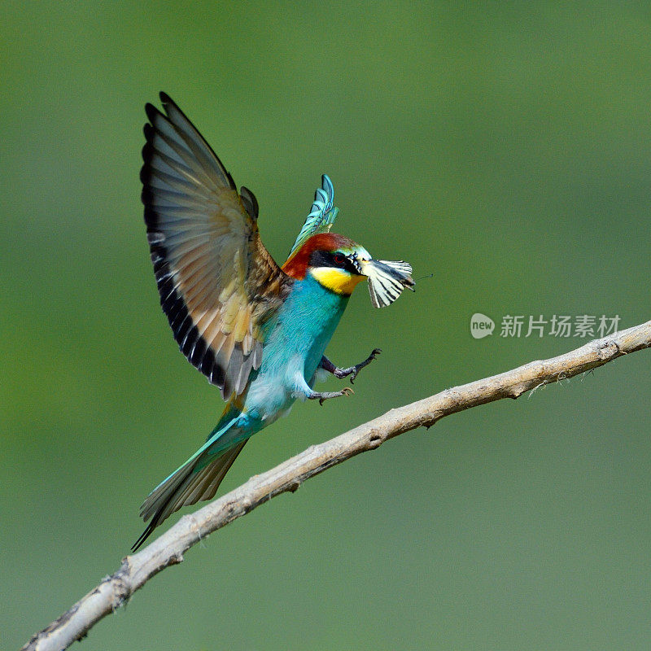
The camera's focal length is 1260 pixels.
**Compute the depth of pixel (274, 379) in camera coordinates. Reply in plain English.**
Its depth is about 84.4 cm.

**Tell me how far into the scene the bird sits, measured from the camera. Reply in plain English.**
Estimated at 80.7 cm.

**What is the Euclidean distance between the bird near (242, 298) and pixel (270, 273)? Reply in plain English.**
Straight line: 2.4 cm.

